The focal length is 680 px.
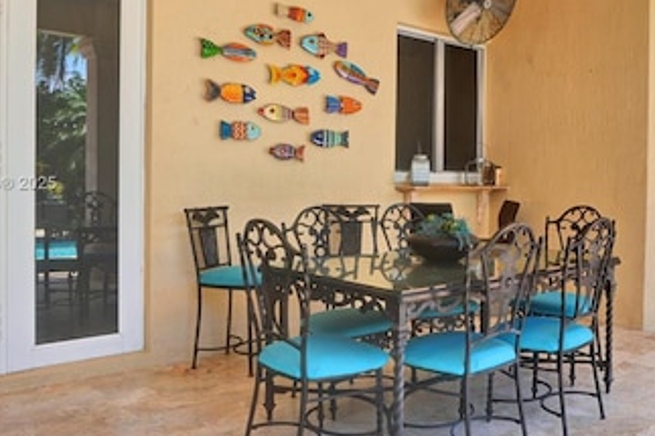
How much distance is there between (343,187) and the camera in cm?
501

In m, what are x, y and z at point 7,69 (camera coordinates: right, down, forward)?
(-1.60, -0.77, 3.78)

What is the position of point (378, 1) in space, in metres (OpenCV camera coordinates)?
(0.39, -1.65, 5.11)

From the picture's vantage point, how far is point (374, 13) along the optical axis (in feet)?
16.7

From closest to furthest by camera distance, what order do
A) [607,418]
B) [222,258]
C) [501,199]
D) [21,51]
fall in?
[607,418] < [21,51] < [222,258] < [501,199]

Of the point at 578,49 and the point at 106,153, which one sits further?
the point at 578,49

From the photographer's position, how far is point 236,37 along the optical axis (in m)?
4.40

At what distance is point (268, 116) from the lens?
4.56 meters

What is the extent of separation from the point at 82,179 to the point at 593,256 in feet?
9.15

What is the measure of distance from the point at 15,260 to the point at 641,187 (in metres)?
4.07

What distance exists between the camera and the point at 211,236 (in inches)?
171

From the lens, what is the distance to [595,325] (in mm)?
3331

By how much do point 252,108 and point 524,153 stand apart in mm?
2466

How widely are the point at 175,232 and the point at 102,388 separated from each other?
0.95m

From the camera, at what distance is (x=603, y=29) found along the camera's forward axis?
16.4 feet

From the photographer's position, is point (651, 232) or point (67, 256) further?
point (651, 232)

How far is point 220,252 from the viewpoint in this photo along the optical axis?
14.6 feet

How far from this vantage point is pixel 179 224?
14.1 feet

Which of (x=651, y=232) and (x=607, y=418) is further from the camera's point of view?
(x=651, y=232)

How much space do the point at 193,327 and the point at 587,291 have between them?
2382mm

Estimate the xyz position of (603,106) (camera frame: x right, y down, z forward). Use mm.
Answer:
(2169, -879, 5047)

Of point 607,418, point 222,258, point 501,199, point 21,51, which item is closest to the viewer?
point 607,418

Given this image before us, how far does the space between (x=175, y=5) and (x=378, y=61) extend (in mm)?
1589
